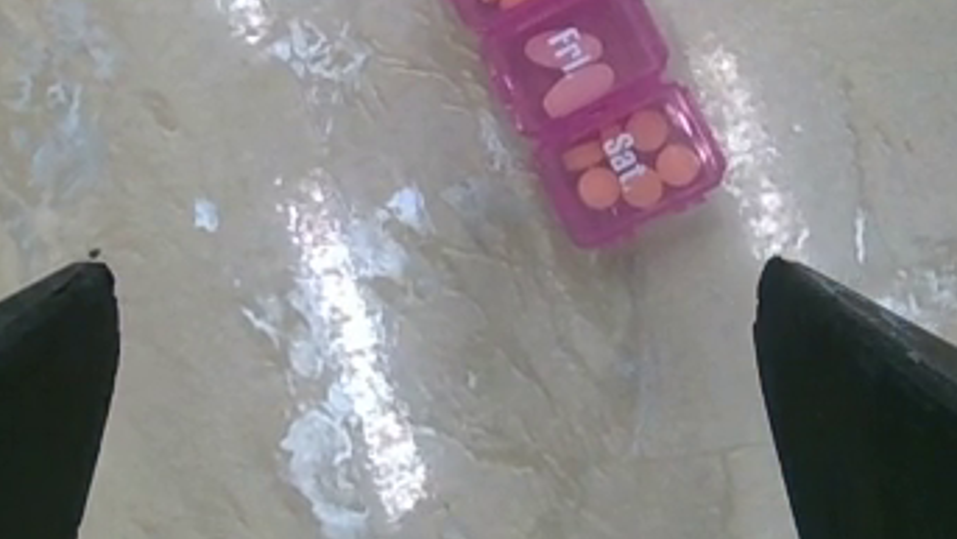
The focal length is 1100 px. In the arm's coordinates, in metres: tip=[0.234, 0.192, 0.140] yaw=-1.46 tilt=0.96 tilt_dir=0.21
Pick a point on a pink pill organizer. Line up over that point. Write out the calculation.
Pink pill organizer: pixel (629, 152)
Spot straight below the gripper: (507, 262)
Offset right in the image ≈ 0.029 m
Offset up in the image ≈ 0.026 m
Image right, in the arm's axes = (cos(yaw), sin(yaw)) = (cos(-1.46), sin(-1.46)) = (0.111, -0.994)
Image up, in the arm's axes = (-sin(yaw), cos(yaw)) = (0.994, 0.111)
Move = offset right × image right + offset up × image up = 0.029 × (0.111, -0.994) + 0.026 × (0.994, 0.111) = (0.029, -0.026) m
Target = tip + move = (0.234, 0.192) + (0.029, -0.026) = (0.263, 0.166) m
Length of the move = √(0.029² + (-0.026)²) = 0.039 m
Lined up to begin with (within 0.02 m)? 0.039 ≥ 0.02, so no
